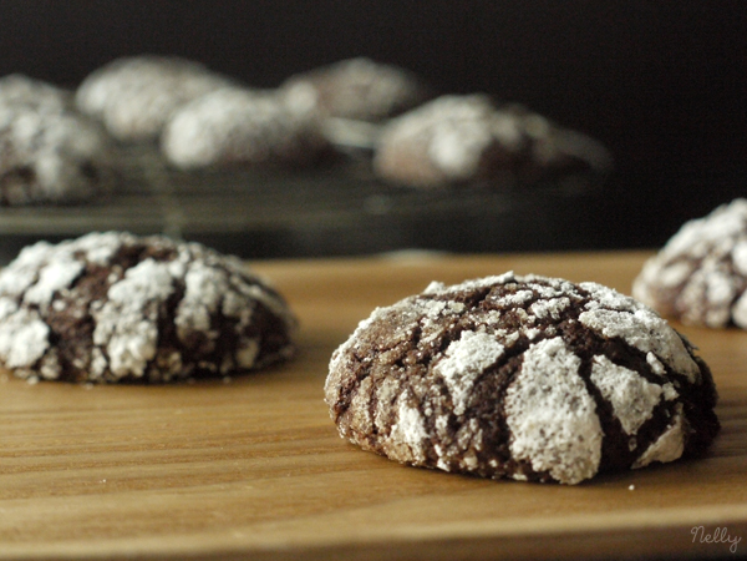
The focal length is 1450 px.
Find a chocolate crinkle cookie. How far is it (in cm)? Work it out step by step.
Position in the image: (523, 382)
Edges: (329, 374), (714, 389)
Size in pixels = sqrt((714 - 329)^2 + (389 - 374)^2) = 385 px
True size: about 5.0 cm
Distance = focal length * true size / size in pixels = 1450 * 5.0 / 385 = 18.8 cm
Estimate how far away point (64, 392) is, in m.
0.228
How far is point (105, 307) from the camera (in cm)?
23.1
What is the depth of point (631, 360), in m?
0.190
